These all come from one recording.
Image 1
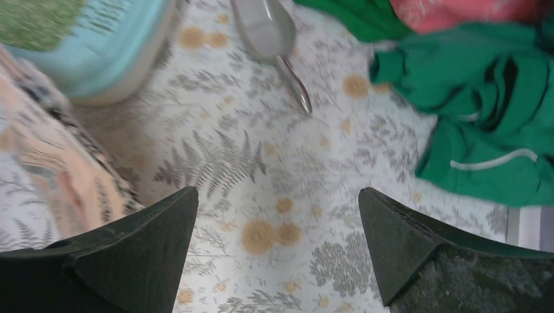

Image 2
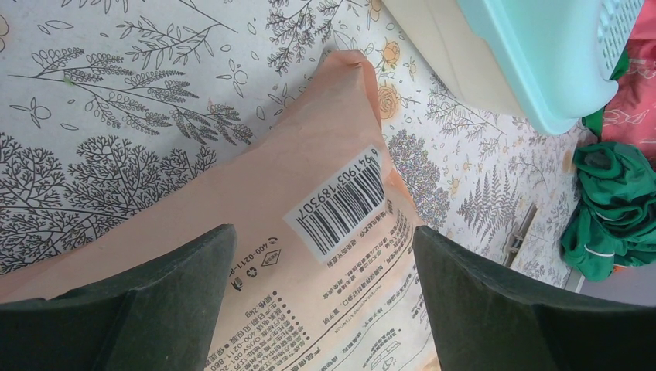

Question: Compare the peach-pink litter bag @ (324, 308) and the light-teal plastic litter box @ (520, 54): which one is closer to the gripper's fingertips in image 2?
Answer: peach-pink litter bag

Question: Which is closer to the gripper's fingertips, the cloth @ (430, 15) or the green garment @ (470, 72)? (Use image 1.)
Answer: green garment

